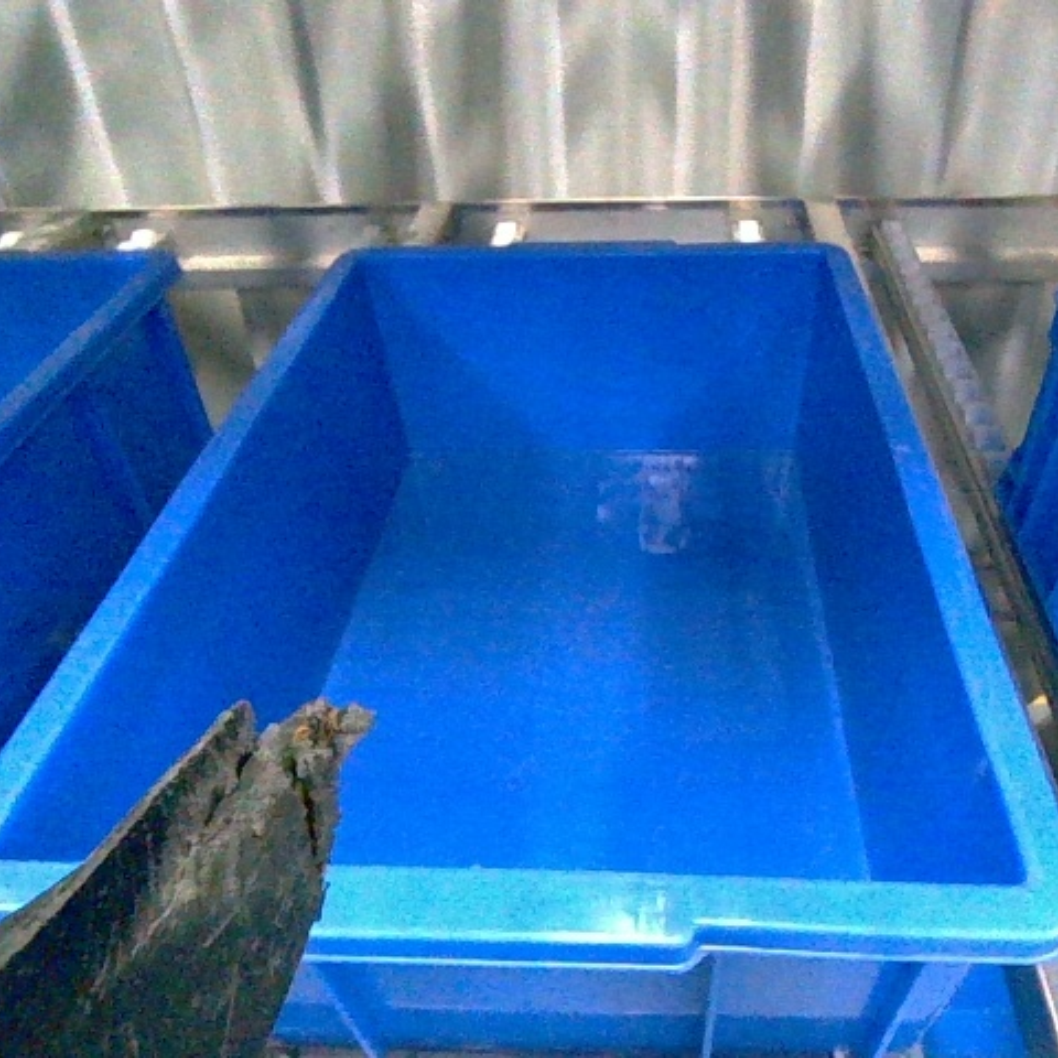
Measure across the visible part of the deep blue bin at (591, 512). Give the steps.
Actual span: about 35.2 cm
Edges: (76, 649), (997, 649)
Apparent span = 997 - 76 = 921 px
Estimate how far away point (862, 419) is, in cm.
52.0
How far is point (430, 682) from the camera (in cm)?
54.0
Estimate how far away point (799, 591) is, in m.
0.599
